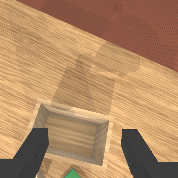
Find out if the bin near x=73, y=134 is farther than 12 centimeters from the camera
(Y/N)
Y.
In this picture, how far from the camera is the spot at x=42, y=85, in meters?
0.280 meters.
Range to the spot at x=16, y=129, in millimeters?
243 millimeters.
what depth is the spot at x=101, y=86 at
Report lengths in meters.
0.299 meters.
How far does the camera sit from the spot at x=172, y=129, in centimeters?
28.9 centimeters.
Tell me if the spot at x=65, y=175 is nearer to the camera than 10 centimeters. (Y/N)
N.
